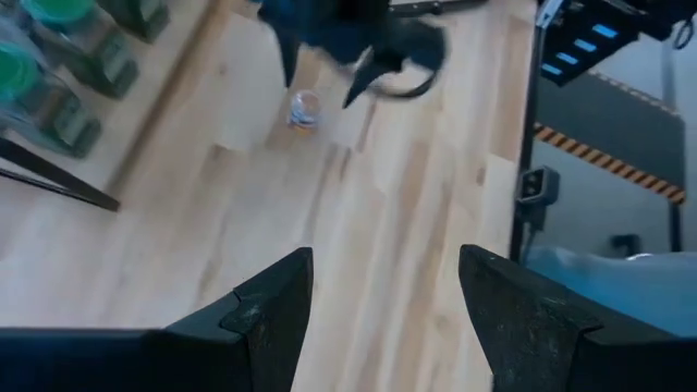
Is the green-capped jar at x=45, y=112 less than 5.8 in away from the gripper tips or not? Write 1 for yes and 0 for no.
0
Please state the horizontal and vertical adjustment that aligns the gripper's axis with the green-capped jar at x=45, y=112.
left: 9.2 in and up: 1.1 in
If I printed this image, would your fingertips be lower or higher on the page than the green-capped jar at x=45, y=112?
lower
